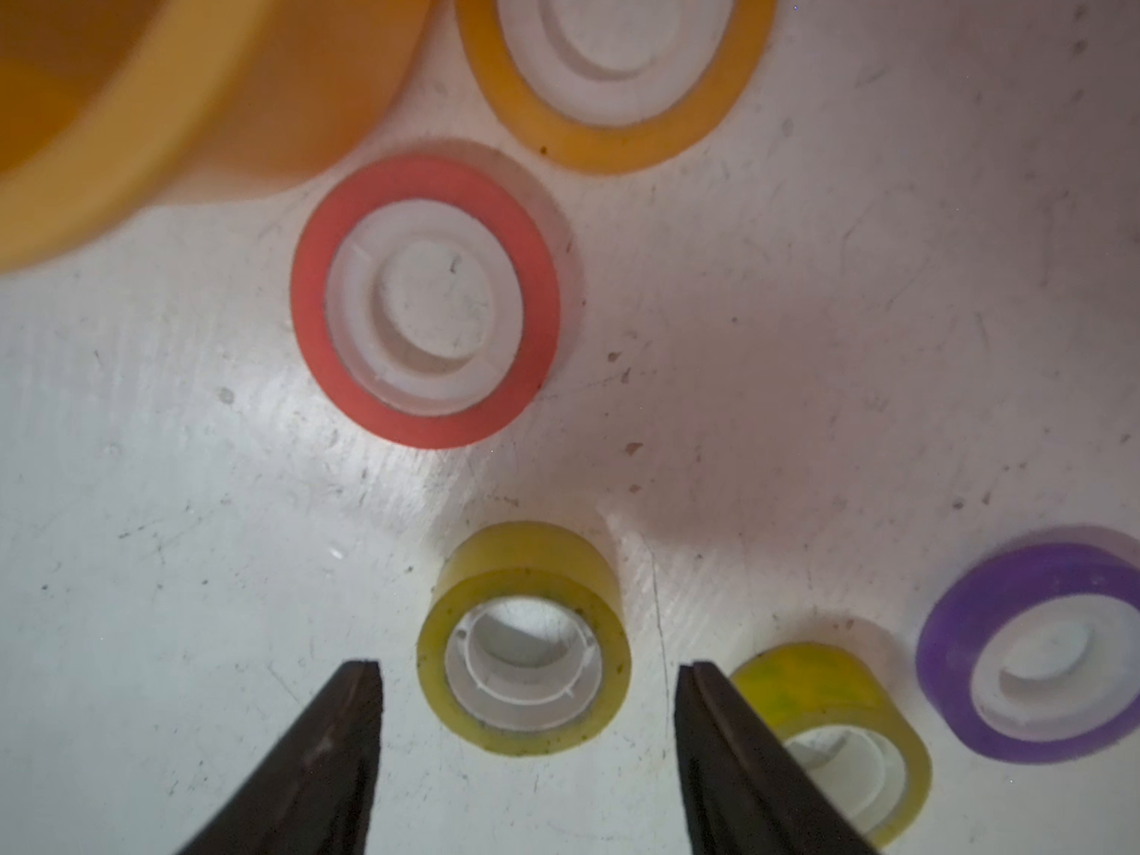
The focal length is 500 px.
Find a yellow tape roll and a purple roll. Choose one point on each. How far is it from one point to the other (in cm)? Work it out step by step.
Yellow tape roll: at (529, 692), depth ≈ 12.4 cm
Purple roll: at (1054, 644), depth ≈ 12.8 cm
Gap across the image ≈ 13.4 cm
Depth gap = 12.8 - 12.4 = 0.4 cm
Distance = √(gap across the image² + depth gap²) = √(13.4² + 0.4²) = 13.4 cm
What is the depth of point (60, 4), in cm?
9.3
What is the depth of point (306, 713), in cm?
7.8
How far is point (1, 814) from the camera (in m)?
0.159
